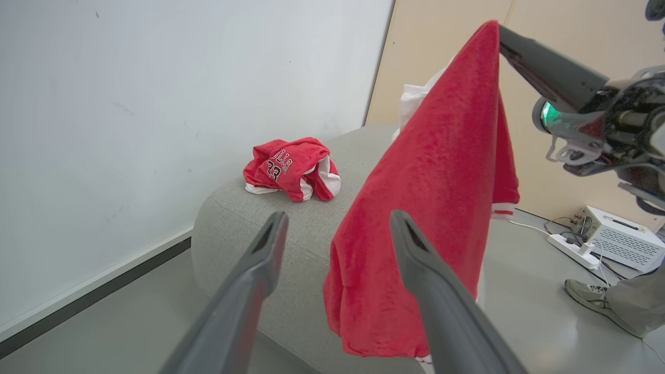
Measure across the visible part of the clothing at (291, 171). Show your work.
Real span ≈ 10.5 cm
Opposite edges: (290, 142), (292, 200)
Span in the image = √((292 - 290)² + (200 - 142)²) = 58 px
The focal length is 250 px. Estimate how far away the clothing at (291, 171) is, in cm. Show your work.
Distance from the camera = focal length · real span / span in the image = 250 · 10.5 / 58 = 45.3 cm
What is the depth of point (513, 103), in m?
1.265
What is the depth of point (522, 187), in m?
1.401
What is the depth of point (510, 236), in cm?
121.2
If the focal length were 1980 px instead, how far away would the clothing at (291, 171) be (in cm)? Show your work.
Distance from the camera = focal length · real span / span in the image = 1980 · 10.5 / 58 = 358.4 cm
